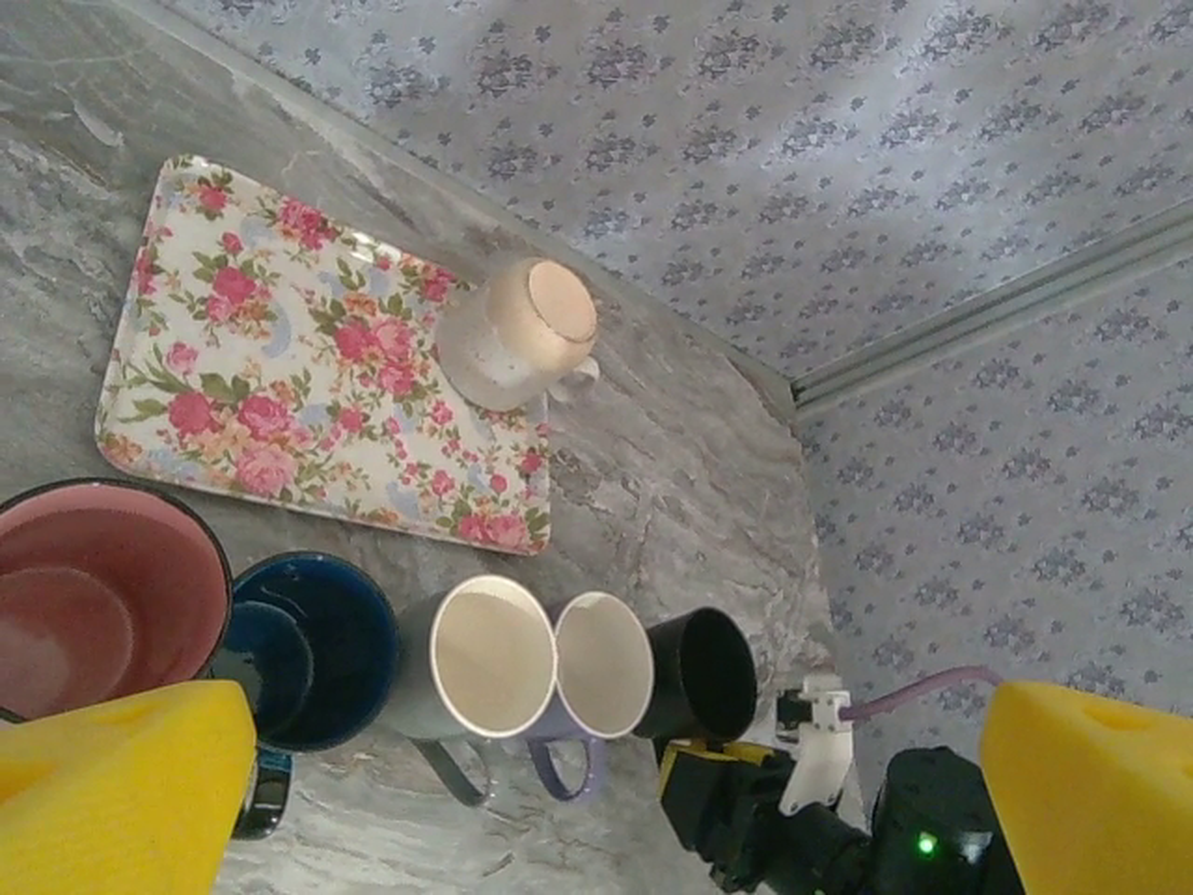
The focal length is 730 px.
which direction does the cream mug seen at (515, 336) need to be dragged to reach the black ceramic mug seen at (705, 679), right or left?

right

Is the cream mug seen at (515, 336) to the left or right of the tray seen at (274, 377) in the image?

right

Is the cream mug seen at (515, 336) too wide to go between the gripper's fingers at their full opening of 20cm?

no

To bring the cream mug seen at (515, 336) over to the black ceramic mug seen at (705, 679), does the robot need to move it down or up in the image?

down

On the screen, which way vertically is the black ceramic mug seen at (705, 679) from the tray seen at (274, 377)? Up or down?

down

